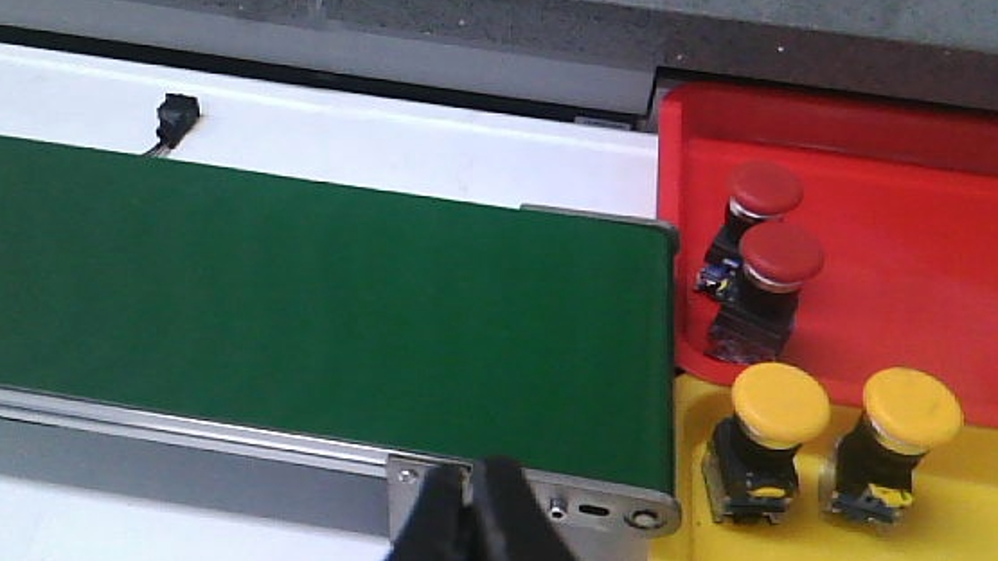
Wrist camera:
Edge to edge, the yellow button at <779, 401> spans 36 mm.
